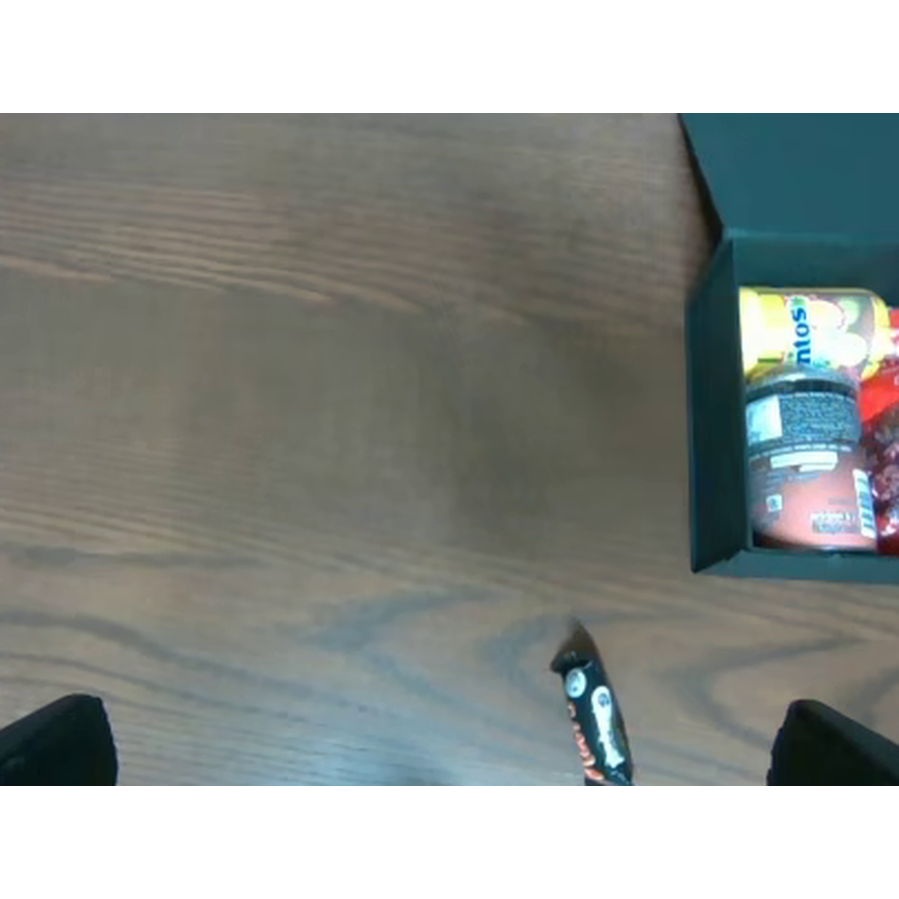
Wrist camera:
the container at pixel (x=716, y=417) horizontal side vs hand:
right
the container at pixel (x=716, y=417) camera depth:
41.7 centimeters
